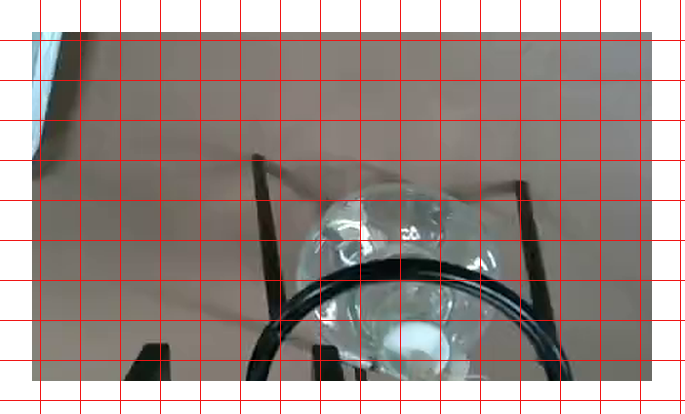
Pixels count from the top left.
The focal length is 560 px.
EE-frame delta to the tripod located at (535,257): right by 4.8 inches; up by 0.4 inches; forward by 3.6 inches
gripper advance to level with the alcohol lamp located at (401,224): 2.3 inches
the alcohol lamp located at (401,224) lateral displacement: right by 2.2 inches
